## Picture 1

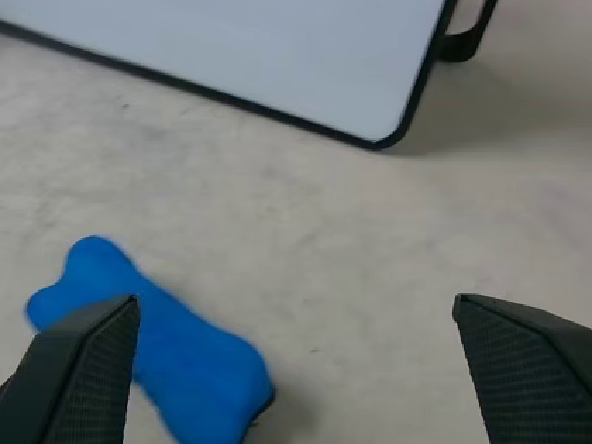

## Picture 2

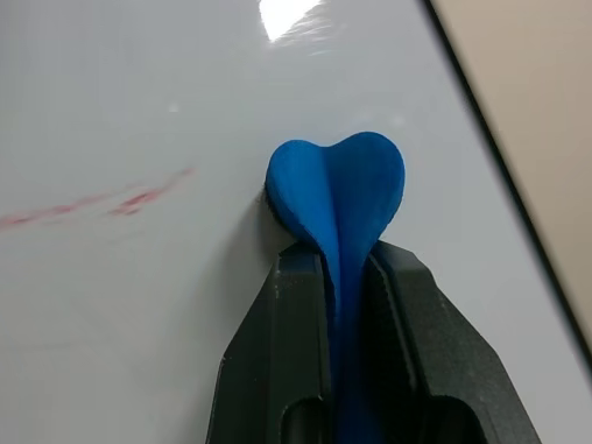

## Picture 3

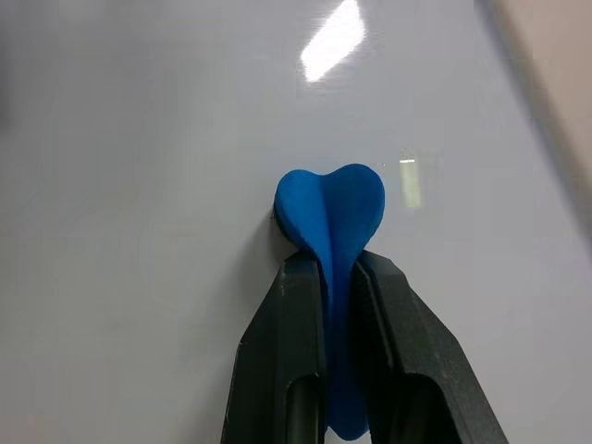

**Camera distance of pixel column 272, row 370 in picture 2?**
about 2.4 in

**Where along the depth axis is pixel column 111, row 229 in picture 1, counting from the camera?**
about 7.5 in

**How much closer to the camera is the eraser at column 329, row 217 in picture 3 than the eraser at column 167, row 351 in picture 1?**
1.9 in

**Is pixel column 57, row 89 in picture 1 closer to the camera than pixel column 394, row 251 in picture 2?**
no

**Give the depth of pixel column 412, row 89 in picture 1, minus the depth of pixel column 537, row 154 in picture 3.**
3.2 in

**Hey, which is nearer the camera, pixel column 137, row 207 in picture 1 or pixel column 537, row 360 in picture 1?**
pixel column 537, row 360 in picture 1

